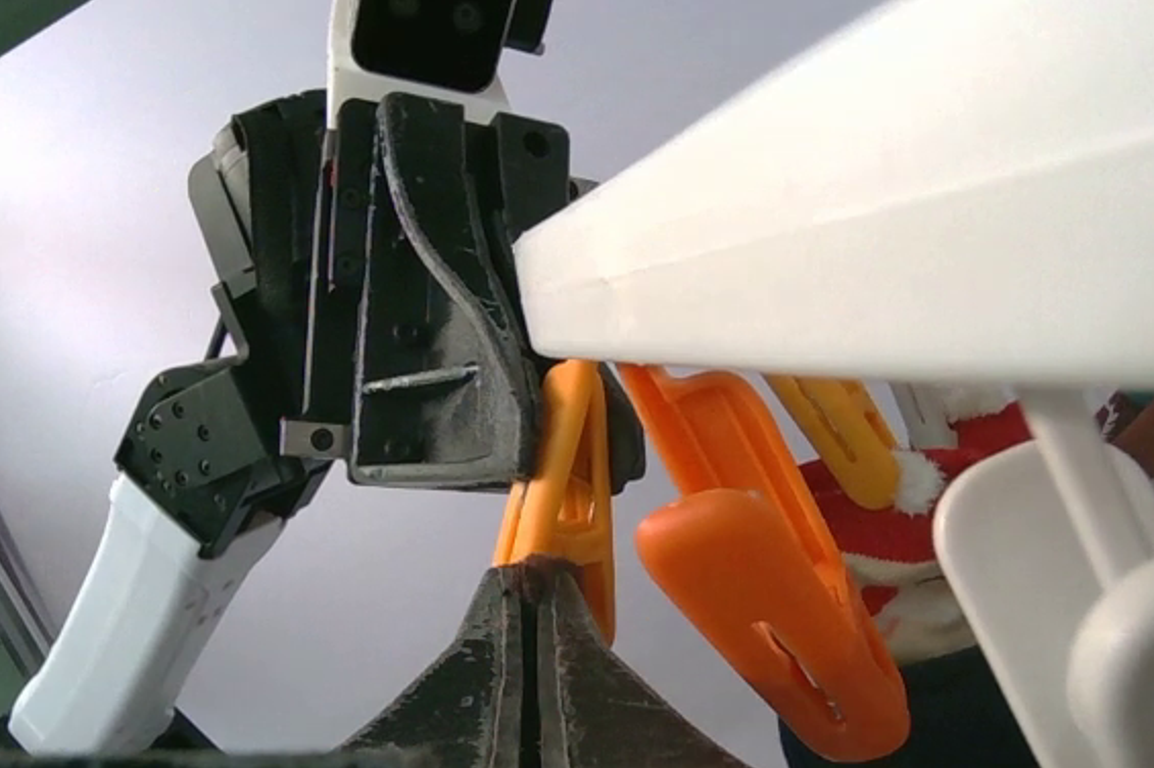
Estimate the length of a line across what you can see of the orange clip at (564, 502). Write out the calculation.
Real size ≈ 1.9 cm
Endpoints: (509, 502), (611, 502)
Apparent size = 611 - 509 = 102 px
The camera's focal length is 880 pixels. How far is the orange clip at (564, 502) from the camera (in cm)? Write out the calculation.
Distance = focal length · real size / apparent size = 880 · 1.9 / 102 = 16.4 cm
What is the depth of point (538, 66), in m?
0.664
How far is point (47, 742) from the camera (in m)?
0.427
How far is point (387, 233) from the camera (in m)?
0.225
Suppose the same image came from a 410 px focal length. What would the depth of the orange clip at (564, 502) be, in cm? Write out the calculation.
Distance = focal length · real size / apparent size = 410 · 1.9 / 102 = 7.6 cm
